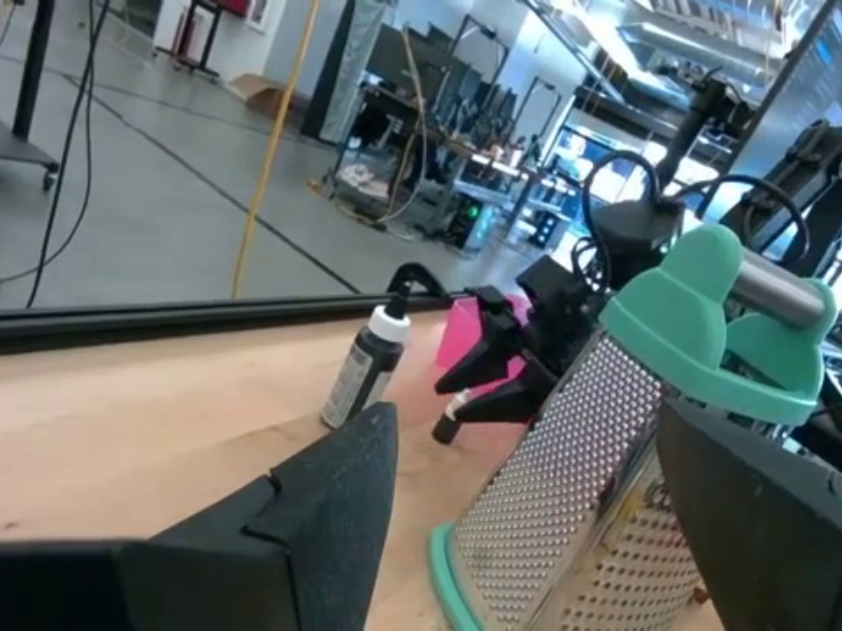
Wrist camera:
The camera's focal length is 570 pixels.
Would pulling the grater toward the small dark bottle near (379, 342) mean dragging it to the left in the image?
yes

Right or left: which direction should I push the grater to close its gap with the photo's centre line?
left

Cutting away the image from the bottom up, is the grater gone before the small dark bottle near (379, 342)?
yes

